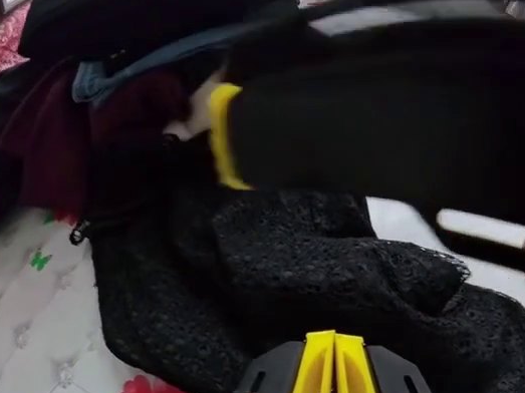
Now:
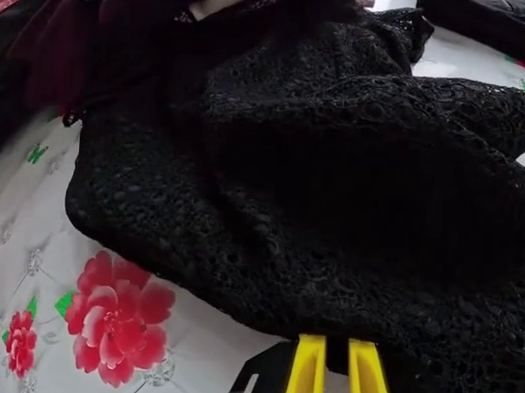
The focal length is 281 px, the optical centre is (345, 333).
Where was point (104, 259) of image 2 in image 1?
[143, 382]
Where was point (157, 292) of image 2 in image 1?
out of view
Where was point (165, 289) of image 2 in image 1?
out of view
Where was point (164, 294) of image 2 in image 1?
out of view
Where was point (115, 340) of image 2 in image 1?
out of view
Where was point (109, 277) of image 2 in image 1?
out of view
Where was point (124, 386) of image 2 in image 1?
out of view
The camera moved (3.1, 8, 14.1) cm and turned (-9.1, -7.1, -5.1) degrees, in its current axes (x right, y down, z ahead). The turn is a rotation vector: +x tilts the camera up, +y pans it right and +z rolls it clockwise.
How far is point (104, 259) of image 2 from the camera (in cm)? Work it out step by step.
Match in image 1: (143, 382)
Lens distortion: too large to triangulate
Depth by eye ≈ 26.9 cm
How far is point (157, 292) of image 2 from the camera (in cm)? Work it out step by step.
Match in image 1: out of view, so can't triangulate
Depth by eye ≈ 27.3 cm
